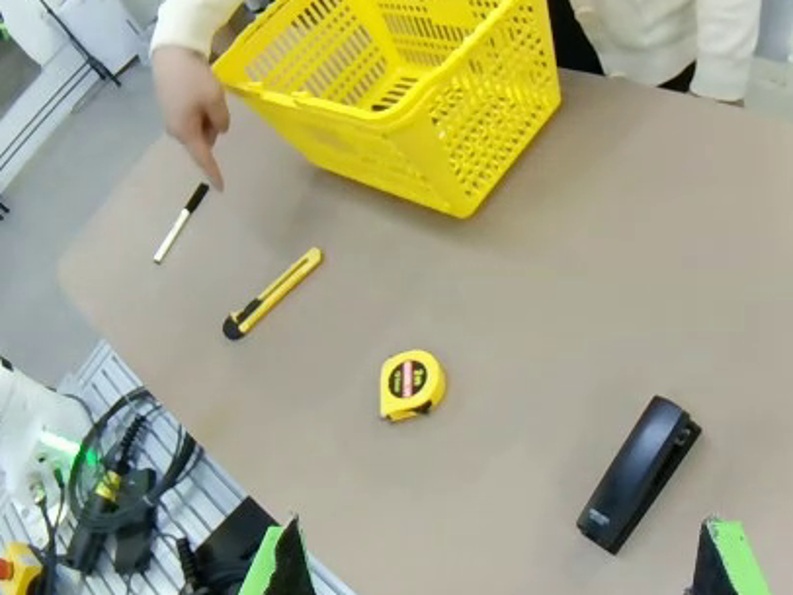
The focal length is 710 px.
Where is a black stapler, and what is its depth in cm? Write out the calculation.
Position in the image: (665, 432)
Edges: (594, 539), (680, 410)
Size in pixels = sqrt((680 - 594)**2 + (539 - 410)**2) = 155 px
Actual size ~ 11.1 cm
Depth = focal length * actual size / size in pixels = 710 * 11.1 / 155 = 50.8 cm
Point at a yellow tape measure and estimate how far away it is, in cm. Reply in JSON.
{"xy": [413, 383], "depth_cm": 63.0}
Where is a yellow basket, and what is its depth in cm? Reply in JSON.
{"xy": [401, 65], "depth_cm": 90.8}
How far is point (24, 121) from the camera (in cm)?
360.2
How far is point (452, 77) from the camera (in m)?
0.582
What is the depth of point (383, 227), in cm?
77.8
